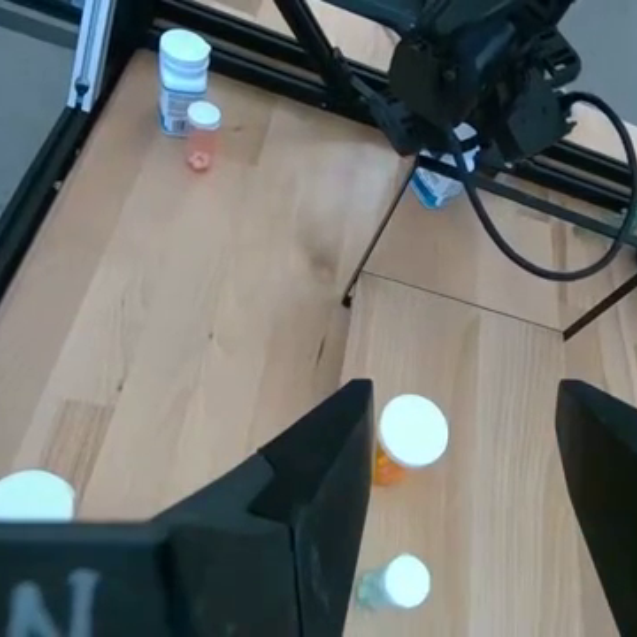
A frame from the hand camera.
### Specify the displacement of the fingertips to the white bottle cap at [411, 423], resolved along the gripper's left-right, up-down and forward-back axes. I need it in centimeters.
left by 1 / down by 13 / forward by 22

